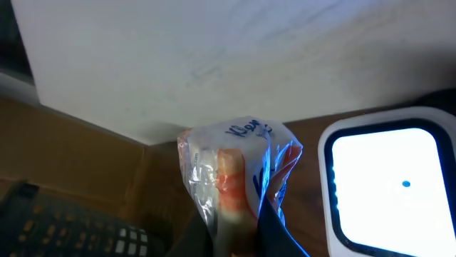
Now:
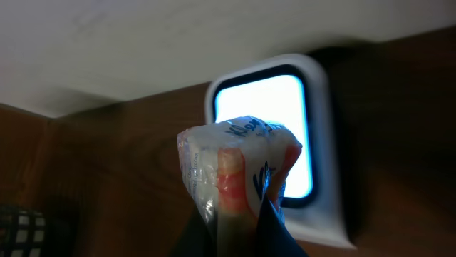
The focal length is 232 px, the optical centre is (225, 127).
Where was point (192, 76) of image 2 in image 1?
[285, 115]
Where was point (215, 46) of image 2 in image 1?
[316, 90]
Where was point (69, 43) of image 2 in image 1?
[183, 90]
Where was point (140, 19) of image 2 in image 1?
[249, 71]
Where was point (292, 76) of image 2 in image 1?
[423, 129]
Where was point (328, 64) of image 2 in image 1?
[450, 106]
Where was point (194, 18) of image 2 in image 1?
[301, 68]
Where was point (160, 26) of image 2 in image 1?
[266, 76]
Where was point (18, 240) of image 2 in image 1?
[130, 252]
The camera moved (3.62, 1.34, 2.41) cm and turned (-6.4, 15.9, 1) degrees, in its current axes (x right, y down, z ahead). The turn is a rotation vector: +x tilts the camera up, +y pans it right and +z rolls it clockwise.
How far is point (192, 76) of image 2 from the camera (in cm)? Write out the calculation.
Match in image 1: (285, 115)
Lens distortion: small
With the camera's turn undone = (285, 115) rotated by (6.4, -15.9, -1) degrees = (219, 89)
Parallax in x = 219 - 192 = 27 px
Pixels from centre = 219 - 225 = -6 px
Depth = (focal length · move right - pixels from centre · move ahead) / parallax = (232 · 3.62 - (-6) · 2.41) / 27 = (839.84 - (-14.46)) / 27 = 854.3 / 27 = 31.6 cm
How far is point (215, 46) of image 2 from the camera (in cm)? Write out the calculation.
Match in image 1: (316, 90)
Lens distortion: small
With the camera's turn undone = (316, 90) rotated by (6.4, -15.9, -1) degrees = (248, 65)
Parallax in x = 248 - 215 = 33 px
Pixels from centre = 248 - 225 = 23 px
Depth = (focal length · move right - pixels from centre · move ahead) / parallax = (232 · 3.62 - 23 · 2.41) / 33 = (839.84 - 55.43) / 33 = 784.41 / 33 = 23.8 cm
